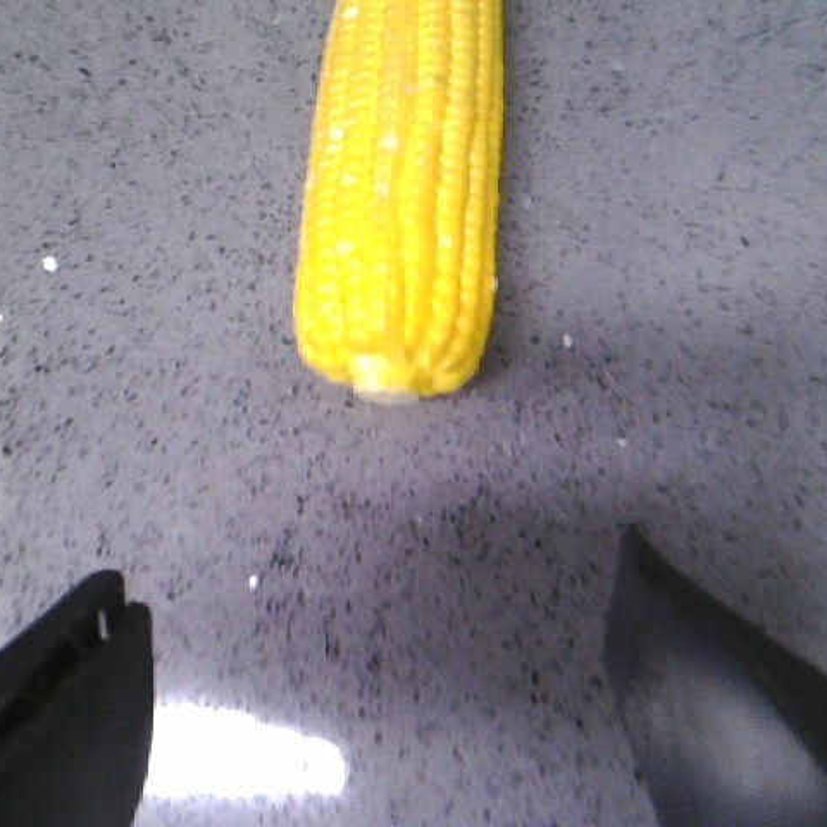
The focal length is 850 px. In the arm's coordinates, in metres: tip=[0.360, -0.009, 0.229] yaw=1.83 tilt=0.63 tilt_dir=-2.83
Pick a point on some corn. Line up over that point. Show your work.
Corn: at (400, 216)
Where the gripper would land: (395, 626)
Gap right in the image ≈ 0.005 m
Gap up in the image ≈ 0.095 m
Image right, in the arm's axes = (cos(yaw), sin(yaw)) = (cos(1.83), sin(1.83)) = (-0.256, 0.967)
Image up, in the arm's axes = (-sin(yaw), cos(yaw)) = (-0.967, -0.256)
Move = gap right × image right + gap up × image up = 0.005 × (-0.256, 0.967) + 0.095 × (-0.967, -0.256) = (-0.093, -0.019) m
Goal = tip + move = (0.360, -0.009) + (-0.093, -0.019) = (0.267, -0.028) m
Length of the move = √((-0.093)² + (-0.019)²) = 0.095 m
Lined up already (within 0.02 m)? 0.095 ≥ 0.02, so no
